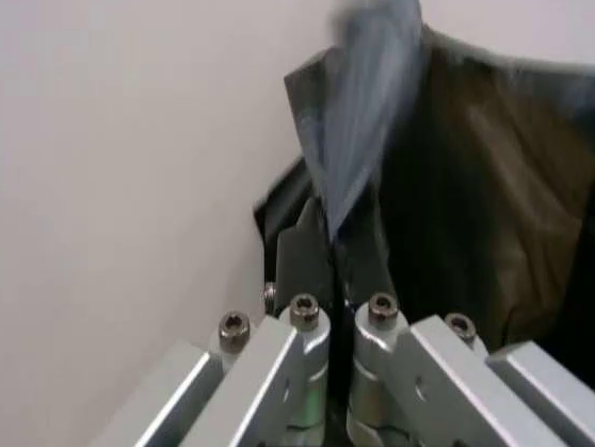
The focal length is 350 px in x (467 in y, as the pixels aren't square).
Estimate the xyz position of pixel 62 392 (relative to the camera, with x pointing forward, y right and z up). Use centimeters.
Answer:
(33.2, -23.0, -12.3)

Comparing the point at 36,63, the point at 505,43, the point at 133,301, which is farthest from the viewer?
the point at 505,43

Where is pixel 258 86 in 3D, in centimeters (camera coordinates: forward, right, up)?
(34.6, -3.9, 10.3)

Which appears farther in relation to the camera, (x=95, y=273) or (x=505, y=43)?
(x=505, y=43)

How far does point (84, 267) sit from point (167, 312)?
84mm

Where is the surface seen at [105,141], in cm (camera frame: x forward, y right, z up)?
(30.6, -17.4, 5.6)

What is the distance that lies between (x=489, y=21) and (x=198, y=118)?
368 millimetres

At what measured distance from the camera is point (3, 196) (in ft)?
0.940

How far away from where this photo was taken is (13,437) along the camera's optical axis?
1.060 ft

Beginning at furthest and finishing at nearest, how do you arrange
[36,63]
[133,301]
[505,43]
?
[505,43] > [133,301] > [36,63]

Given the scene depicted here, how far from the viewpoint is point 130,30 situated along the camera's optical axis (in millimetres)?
298

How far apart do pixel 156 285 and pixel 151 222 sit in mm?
49

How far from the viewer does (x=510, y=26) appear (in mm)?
442

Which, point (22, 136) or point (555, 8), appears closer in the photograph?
point (22, 136)

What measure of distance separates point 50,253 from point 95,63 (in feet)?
0.440

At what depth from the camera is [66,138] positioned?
0.295m

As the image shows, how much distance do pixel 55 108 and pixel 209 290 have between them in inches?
7.37

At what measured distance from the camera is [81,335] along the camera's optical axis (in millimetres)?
328

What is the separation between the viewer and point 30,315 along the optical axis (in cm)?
31.0

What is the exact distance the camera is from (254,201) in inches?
14.35

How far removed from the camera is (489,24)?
1.413ft

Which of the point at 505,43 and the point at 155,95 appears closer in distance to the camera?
the point at 155,95

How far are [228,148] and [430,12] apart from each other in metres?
0.262
